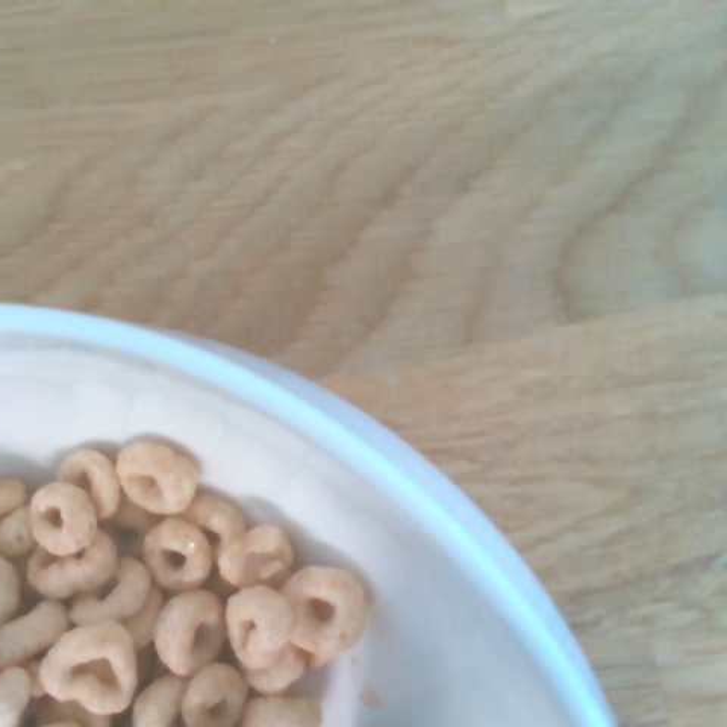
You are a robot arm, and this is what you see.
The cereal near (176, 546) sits 0.150 m from the camera.
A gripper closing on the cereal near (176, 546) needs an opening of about 0.011 m.
